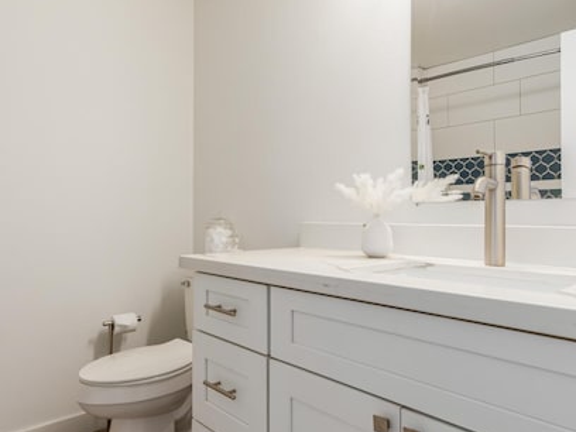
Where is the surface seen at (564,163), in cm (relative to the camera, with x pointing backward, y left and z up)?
(-117, -74, 14)

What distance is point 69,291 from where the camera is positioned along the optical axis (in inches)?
79.8

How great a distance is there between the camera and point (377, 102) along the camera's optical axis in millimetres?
1575

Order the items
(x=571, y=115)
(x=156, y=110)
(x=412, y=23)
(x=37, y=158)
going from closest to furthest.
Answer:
(x=571, y=115)
(x=412, y=23)
(x=37, y=158)
(x=156, y=110)

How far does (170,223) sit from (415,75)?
1523 millimetres

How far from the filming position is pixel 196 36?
8.12 feet

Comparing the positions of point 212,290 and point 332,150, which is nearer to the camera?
point 212,290

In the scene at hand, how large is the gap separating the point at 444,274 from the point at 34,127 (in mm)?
1818

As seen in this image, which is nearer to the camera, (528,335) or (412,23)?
(528,335)

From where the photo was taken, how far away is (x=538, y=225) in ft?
3.94

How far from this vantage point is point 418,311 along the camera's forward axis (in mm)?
773

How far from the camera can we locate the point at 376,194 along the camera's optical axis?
1346mm

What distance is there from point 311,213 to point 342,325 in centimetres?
93

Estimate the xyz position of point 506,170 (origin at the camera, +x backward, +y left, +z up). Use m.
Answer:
(-1.24, -0.62, 0.13)

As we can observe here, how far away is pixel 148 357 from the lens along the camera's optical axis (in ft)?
6.01

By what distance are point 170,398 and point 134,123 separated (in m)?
1.36

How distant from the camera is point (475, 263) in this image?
121 centimetres

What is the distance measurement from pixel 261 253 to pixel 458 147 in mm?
740

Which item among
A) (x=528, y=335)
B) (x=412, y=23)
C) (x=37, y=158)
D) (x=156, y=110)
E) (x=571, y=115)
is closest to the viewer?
(x=528, y=335)

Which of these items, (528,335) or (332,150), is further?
(332,150)

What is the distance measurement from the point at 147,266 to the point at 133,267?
0.08 metres

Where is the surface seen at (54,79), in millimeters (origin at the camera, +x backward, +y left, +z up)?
(-1970, 1080, 631)

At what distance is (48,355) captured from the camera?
197cm
